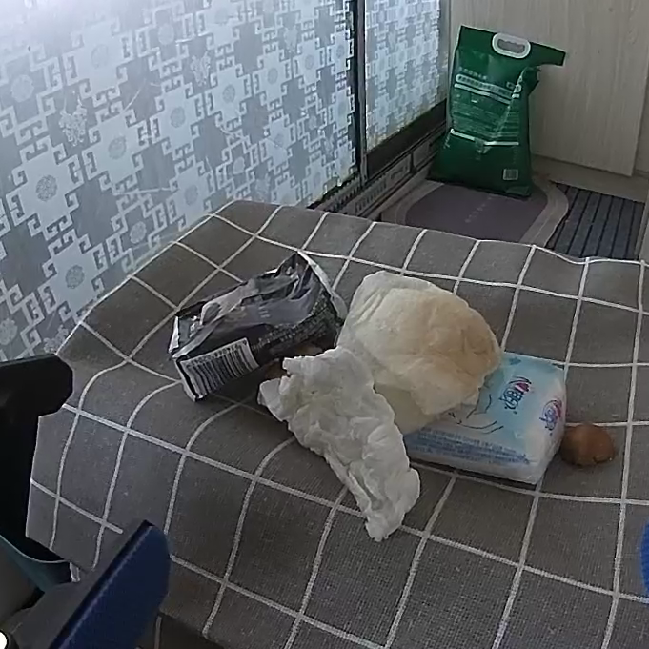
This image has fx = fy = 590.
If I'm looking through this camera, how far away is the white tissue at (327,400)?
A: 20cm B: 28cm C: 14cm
A
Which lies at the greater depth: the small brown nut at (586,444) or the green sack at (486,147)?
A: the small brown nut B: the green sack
B
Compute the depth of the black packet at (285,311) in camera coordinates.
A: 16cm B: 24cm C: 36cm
B
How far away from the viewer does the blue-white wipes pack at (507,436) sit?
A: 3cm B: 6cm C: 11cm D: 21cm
D
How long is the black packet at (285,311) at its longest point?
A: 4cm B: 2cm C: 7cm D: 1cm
C
